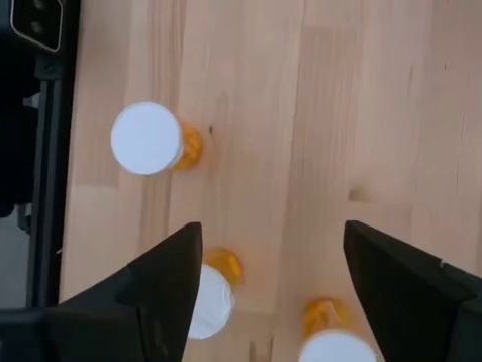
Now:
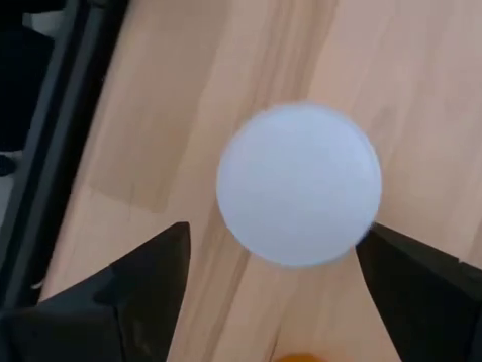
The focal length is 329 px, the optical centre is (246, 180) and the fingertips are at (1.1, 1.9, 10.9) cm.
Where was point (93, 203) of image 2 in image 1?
[79, 193]
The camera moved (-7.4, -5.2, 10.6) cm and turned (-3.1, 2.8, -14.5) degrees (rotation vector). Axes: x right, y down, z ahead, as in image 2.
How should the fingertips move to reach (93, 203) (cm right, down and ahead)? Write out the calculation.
Match in image 1: (79, 193)
Lens distortion: small
Corrected for the turn = (79, 193) rotated by (3.1, -2.8, 14.5) degrees = (62, 130)
Parallax in y = 130 - 203 = -73 px
Pixels from centre = 130 - 180 = -50 px
Depth = (focal length * move down - pixels from centre * move ahead) / parallax = (329 * (-5.2) - (-50) * 10.6) / (-73) = (-1710.8 - (-530)) / (-73) = -1180.8 / (-73) = 16.2 cm
Right of the camera = (x - centre x) * depth / focal length = (93 - 246) * 16.2 / 329 = -7.5 cm
Down from the camera = (y - centre y) * depth / focal length = (203 - 180) * 16.2 / 329 = 1.1 cm
From the fingertips = (right, down, depth) - fingertips = (-7.5, 1.1, 16.2) - (1.1, 1.9, 10.9) = (-8.6, -0.8, 5.3) cm
Between the fingers? no
